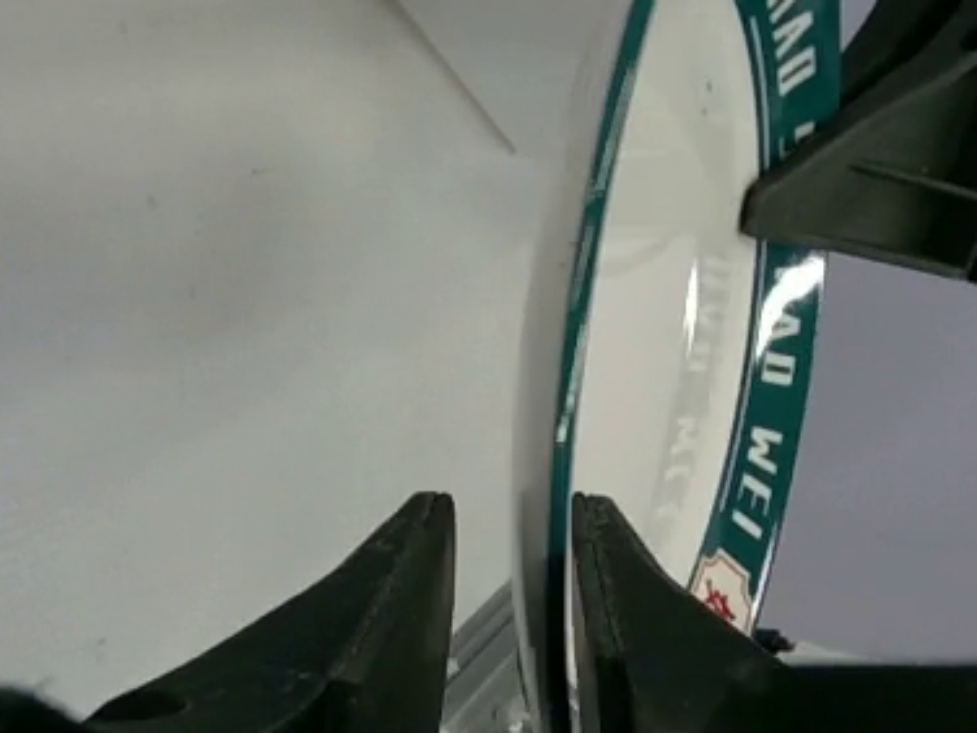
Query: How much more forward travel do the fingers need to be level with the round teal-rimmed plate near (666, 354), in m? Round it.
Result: about 0.09 m
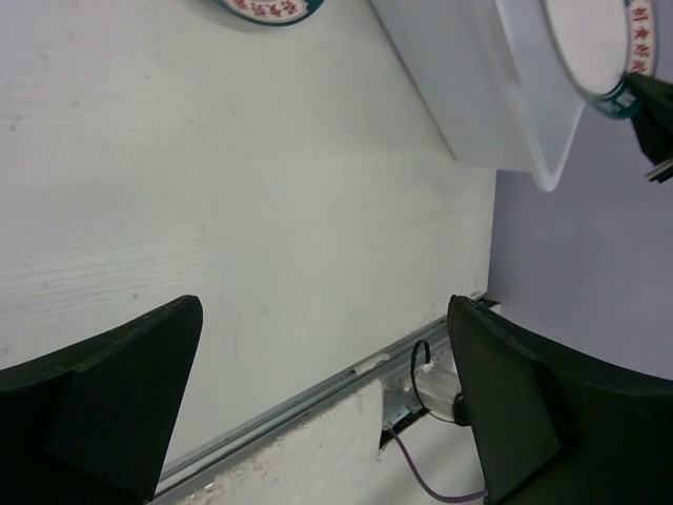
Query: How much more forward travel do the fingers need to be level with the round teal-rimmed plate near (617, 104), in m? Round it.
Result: about 0.26 m
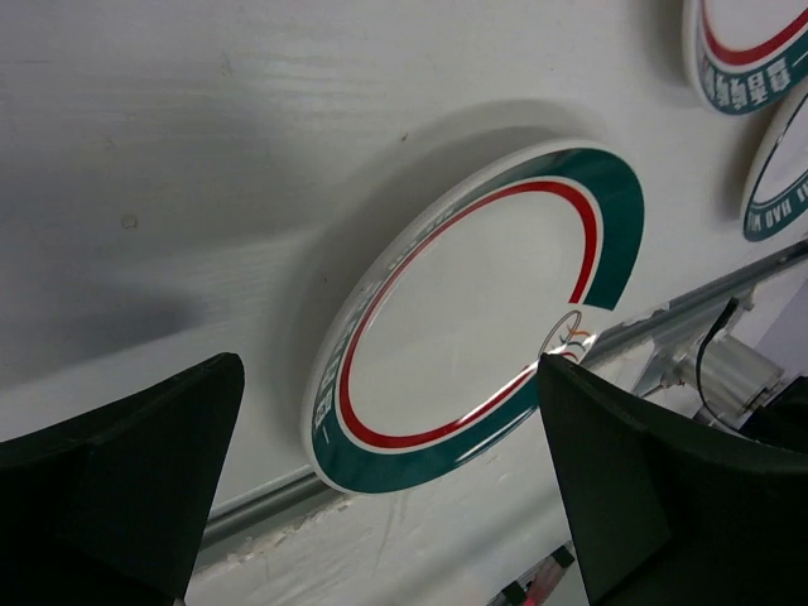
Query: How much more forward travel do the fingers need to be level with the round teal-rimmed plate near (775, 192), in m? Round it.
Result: about 0.23 m
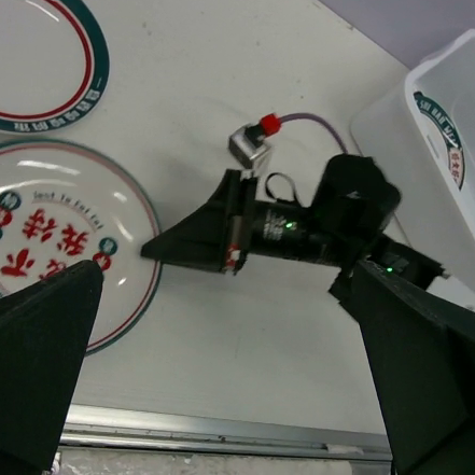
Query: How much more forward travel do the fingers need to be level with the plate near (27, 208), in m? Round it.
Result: about 0.20 m
